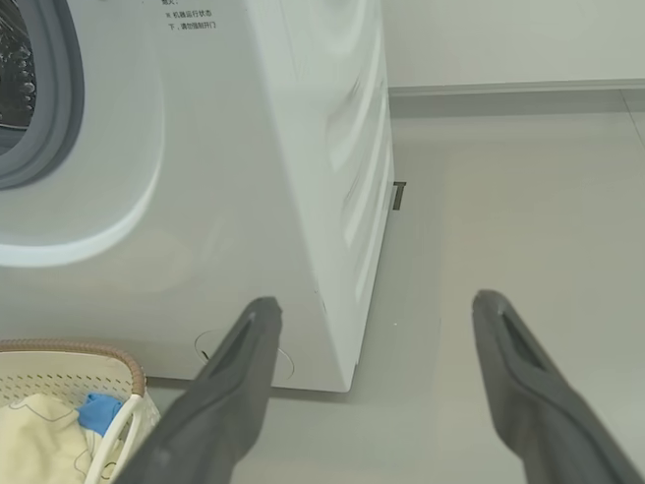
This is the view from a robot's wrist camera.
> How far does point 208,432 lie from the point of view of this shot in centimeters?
7.6 centimeters
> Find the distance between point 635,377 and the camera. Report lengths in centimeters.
50.6 centimeters
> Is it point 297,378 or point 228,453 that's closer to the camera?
point 228,453
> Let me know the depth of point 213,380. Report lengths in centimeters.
8.6 centimeters
